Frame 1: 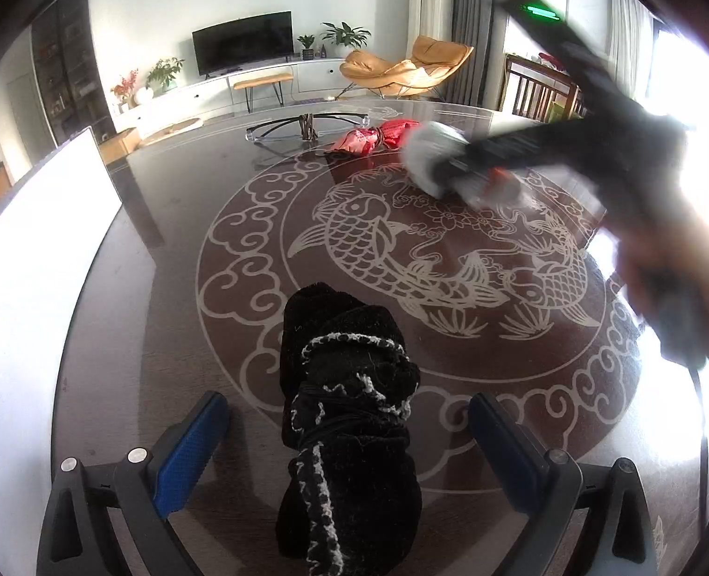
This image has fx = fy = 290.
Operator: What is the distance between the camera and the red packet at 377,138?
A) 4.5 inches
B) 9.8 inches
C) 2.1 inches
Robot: B)
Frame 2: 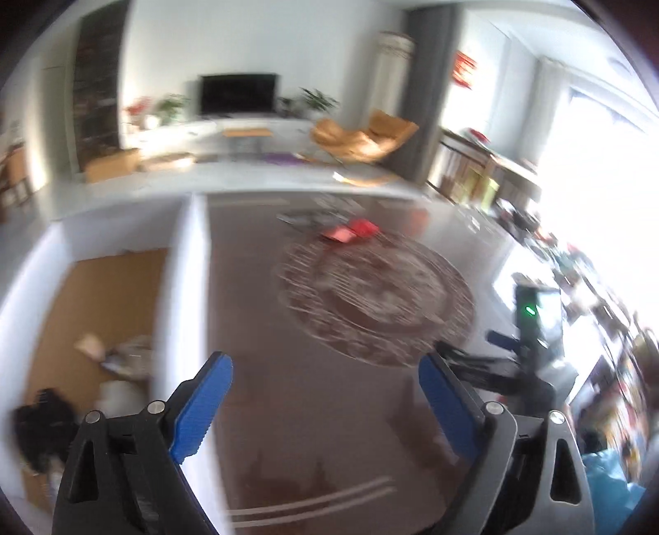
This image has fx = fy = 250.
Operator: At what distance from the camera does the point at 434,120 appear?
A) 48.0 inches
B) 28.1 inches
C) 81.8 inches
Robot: C)
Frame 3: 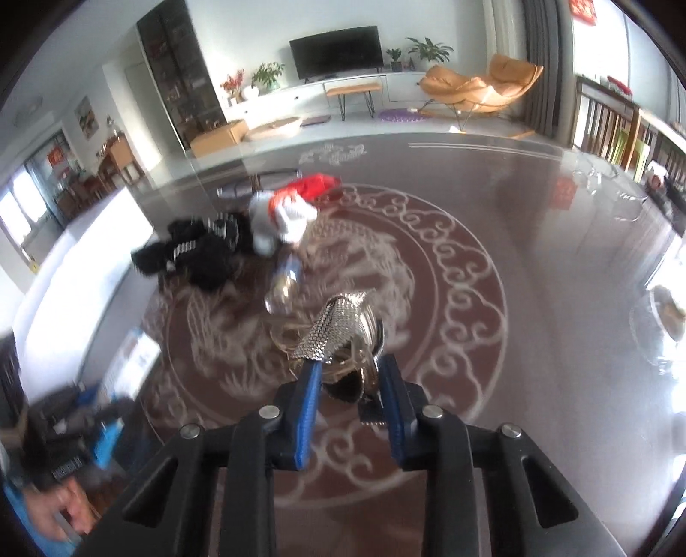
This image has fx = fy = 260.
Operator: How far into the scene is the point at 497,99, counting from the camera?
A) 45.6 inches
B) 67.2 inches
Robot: A)
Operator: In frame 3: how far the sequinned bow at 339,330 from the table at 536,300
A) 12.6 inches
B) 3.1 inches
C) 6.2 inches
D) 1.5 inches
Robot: C)
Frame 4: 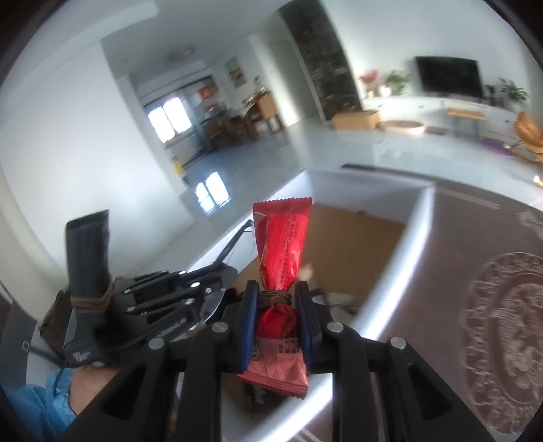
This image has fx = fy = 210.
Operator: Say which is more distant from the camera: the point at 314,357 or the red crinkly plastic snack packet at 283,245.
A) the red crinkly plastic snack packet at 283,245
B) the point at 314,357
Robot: A)
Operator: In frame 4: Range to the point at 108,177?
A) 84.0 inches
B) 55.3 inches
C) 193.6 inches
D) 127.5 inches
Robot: B)
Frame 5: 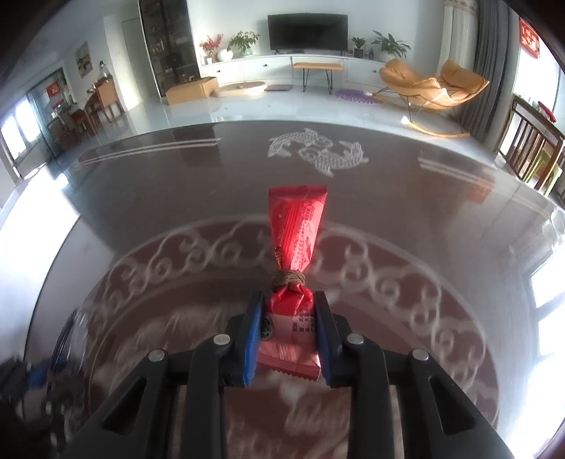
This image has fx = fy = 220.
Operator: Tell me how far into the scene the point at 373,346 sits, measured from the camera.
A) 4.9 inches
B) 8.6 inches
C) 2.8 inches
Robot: C)
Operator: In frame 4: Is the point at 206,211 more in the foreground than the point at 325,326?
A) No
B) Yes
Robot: A)
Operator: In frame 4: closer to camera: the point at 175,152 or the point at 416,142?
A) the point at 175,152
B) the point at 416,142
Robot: B)
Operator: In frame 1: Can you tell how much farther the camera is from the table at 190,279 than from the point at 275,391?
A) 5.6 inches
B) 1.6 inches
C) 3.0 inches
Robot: B)
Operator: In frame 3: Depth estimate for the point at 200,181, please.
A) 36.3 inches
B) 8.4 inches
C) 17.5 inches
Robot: C)
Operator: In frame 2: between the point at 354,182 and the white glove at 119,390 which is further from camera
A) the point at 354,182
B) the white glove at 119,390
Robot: A)
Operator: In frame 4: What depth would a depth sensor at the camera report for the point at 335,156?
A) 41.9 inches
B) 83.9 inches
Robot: B)
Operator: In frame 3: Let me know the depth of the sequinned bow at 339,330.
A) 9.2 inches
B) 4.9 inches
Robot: B)
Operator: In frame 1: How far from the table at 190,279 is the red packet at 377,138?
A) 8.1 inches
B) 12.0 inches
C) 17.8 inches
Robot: A)
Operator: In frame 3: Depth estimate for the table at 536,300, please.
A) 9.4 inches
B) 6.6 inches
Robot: B)
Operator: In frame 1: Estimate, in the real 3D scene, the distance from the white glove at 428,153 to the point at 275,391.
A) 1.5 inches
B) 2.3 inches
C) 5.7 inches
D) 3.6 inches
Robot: C)
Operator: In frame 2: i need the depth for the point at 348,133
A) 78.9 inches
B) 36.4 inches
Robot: A)
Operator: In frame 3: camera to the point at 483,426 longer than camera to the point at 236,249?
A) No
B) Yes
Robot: A)
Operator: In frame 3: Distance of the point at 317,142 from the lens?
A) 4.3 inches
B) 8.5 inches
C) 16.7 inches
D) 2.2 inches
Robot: C)
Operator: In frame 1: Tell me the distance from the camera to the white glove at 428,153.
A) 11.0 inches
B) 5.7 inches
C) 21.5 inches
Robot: B)
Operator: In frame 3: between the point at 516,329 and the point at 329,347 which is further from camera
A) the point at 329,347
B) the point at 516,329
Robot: B)
